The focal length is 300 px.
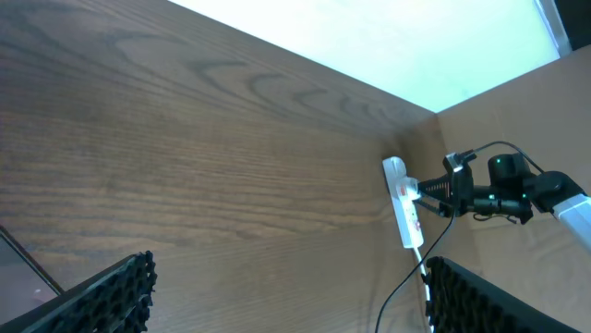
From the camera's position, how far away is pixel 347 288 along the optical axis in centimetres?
51.0

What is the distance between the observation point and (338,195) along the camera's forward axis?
568 millimetres

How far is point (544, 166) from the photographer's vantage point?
82.6 centimetres

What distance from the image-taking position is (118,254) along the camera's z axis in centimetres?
30.2

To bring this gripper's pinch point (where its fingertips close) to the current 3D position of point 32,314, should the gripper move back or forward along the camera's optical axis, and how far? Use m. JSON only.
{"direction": "back", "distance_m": 0.033}

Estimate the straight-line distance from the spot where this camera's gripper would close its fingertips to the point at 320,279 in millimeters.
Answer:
409

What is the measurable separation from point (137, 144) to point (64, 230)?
0.374 feet

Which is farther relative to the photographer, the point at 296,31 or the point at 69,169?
the point at 296,31

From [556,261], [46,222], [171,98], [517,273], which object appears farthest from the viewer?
[517,273]

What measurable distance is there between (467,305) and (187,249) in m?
0.33

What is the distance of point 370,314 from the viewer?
1.736 feet

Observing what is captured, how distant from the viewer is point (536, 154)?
84.4 centimetres

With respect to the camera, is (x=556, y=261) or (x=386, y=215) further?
(x=556, y=261)

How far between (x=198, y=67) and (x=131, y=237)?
254 millimetres

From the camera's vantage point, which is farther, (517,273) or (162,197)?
(517,273)

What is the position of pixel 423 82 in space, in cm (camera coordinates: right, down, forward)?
(35.3, -23.6, 84.2)

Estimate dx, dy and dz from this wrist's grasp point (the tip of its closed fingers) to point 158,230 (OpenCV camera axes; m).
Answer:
(-0.156, 0.038, 0.240)

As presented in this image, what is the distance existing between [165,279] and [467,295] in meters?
0.33

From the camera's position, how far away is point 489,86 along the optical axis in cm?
93.8

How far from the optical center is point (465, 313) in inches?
2.96

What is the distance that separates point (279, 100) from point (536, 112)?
782 mm

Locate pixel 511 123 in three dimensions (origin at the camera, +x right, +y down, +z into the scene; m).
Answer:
(0.643, -0.130, 0.896)

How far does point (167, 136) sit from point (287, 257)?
0.780 feet

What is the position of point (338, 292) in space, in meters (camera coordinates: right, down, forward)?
(0.066, 0.207, 0.492)

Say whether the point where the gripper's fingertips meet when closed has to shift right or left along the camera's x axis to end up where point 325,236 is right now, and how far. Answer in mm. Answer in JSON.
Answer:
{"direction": "right", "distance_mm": 48}

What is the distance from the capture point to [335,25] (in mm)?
558

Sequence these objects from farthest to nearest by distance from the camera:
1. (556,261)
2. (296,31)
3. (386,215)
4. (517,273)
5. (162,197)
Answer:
(517,273) → (556,261) → (386,215) → (296,31) → (162,197)
